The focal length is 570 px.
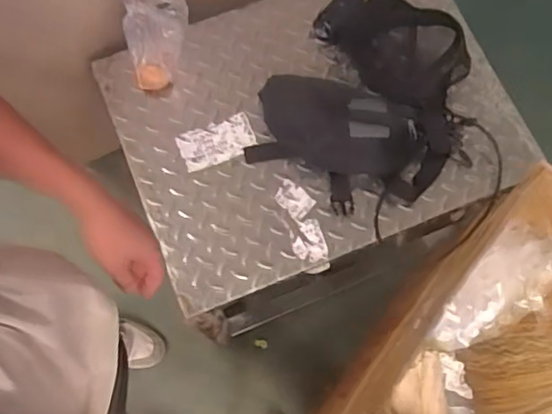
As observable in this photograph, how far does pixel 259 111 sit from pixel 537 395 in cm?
62.5

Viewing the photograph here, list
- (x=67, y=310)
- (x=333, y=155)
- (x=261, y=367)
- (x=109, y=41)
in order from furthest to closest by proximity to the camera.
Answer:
(x=261, y=367)
(x=109, y=41)
(x=333, y=155)
(x=67, y=310)

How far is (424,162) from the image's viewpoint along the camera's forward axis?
952mm

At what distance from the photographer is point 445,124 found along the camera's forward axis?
0.949 metres

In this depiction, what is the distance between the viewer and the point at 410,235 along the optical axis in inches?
51.20

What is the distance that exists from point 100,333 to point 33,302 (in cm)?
9.5

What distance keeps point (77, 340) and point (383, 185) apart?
0.581m

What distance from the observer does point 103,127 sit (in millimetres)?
1062

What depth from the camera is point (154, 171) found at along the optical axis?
0.945 metres

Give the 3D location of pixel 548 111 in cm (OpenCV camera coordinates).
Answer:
(72.5, -25.3, 153.3)

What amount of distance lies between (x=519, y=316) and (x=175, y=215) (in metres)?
0.591

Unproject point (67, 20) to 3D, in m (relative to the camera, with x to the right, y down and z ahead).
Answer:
(-0.341, -0.304, 0.950)

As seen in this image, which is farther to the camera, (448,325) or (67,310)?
(448,325)

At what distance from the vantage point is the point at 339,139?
900 mm

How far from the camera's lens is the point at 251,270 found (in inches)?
35.45

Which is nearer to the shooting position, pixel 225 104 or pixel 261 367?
pixel 225 104

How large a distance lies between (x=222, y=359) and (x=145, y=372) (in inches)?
6.85

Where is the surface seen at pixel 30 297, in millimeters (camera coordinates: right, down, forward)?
(-207, 77, 484)

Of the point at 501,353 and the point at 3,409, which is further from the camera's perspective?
the point at 501,353

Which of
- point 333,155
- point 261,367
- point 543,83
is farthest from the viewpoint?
point 543,83

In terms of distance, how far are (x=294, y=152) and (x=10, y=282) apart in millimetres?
543

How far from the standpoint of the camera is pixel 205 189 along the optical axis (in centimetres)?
93.0

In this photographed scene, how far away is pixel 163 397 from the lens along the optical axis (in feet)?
4.145
